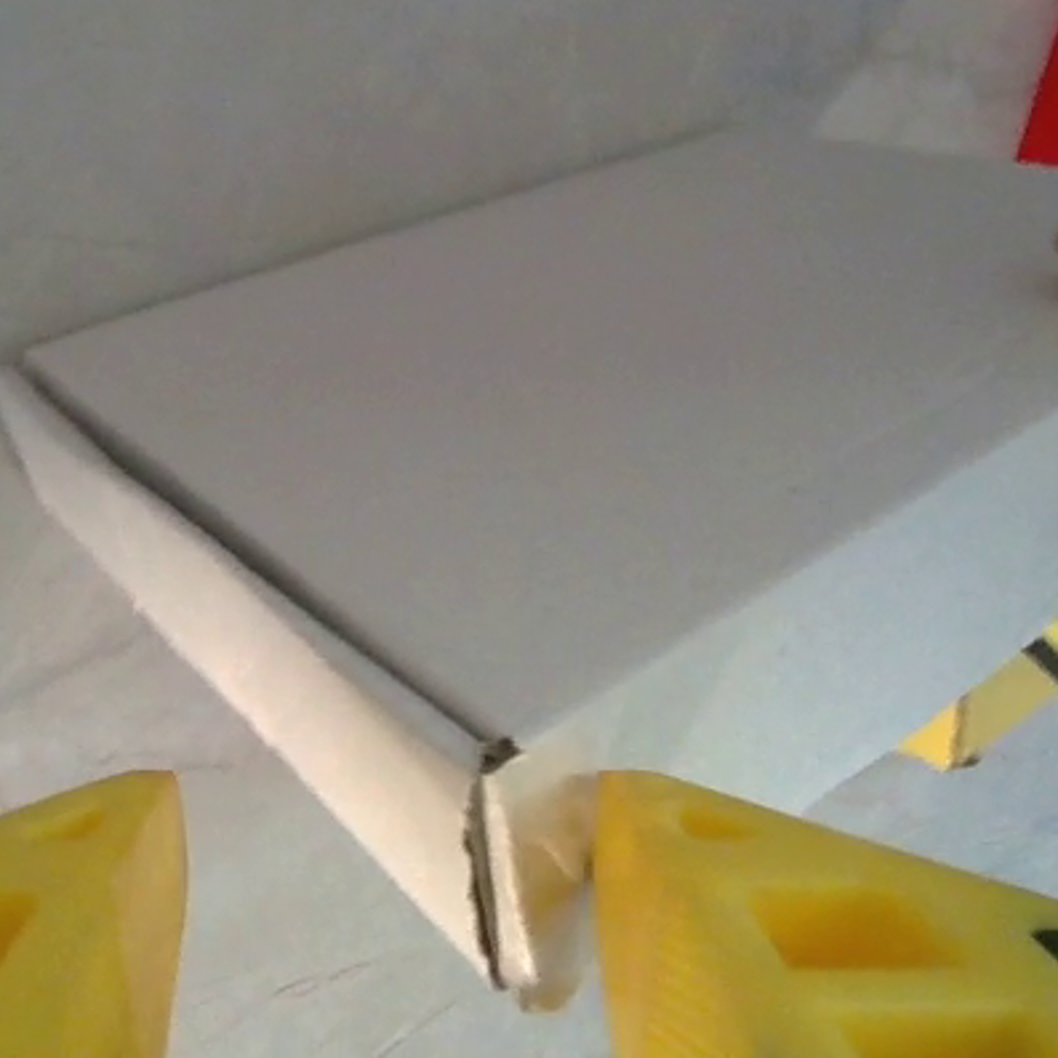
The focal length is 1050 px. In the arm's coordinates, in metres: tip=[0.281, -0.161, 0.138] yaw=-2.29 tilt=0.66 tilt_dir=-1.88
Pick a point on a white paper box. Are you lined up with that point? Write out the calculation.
White paper box: at (691, 457)
Going straight down, the gripper lands at: (385, 828)
Error right in the image ≈ 0.052 m
Error up in the image ≈ 0.024 m
Image right, in the arm's axes = (cos(yaw), sin(yaw)) = (cos(-2.29), sin(-2.29)) = (-0.659, -0.752)
Image up, in the arm's axes = (-sin(yaw), cos(yaw)) = (0.752, -0.659)
Move = error right · image right + error up · image up = 0.052 · (-0.659, -0.752) + 0.024 · (0.752, -0.659) = (-0.016, -0.055) m
New position = tip + move = (0.281, -0.161) + (-0.016, -0.055) = (0.265, -0.216) m
Length of the move = √((-0.016)² + (-0.055)²) = 0.057 m
Lined up (within 0.02 m)? 0.057 ≥ 0.02, so no
